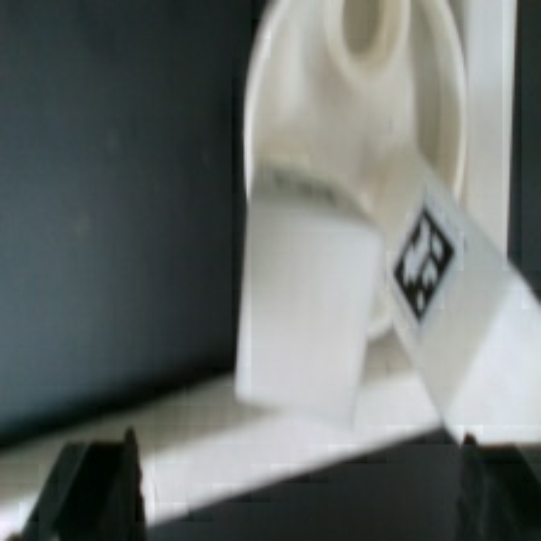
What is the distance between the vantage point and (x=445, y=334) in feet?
0.444

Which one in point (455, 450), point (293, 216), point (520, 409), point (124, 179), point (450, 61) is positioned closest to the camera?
point (293, 216)

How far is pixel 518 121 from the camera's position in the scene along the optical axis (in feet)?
0.662

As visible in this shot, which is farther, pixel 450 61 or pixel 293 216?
pixel 450 61

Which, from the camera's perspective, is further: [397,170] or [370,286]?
[397,170]

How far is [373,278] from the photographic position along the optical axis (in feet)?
0.323

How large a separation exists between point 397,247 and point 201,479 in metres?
0.120

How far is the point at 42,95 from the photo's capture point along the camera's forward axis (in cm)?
18.5

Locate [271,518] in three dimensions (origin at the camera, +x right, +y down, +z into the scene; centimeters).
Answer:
(-0.2, 9.3, 25.0)

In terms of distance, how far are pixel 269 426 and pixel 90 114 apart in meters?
0.125

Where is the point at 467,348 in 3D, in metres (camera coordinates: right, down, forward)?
(0.064, 0.016, 0.127)

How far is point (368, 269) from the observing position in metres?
0.098

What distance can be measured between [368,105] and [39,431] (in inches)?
8.37

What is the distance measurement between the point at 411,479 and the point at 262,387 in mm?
180

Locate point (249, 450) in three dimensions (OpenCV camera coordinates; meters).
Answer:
(-0.013, 0.055, 0.201)

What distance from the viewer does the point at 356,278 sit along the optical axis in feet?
0.323

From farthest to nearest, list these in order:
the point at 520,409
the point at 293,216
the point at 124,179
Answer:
the point at 124,179, the point at 520,409, the point at 293,216

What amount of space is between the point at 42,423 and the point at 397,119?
221mm

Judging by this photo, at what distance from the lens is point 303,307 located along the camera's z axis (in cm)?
10.1

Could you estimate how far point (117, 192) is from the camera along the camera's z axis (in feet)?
0.648

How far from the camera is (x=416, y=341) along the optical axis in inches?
5.70

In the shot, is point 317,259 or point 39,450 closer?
point 317,259

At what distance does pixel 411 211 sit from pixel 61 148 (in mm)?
168
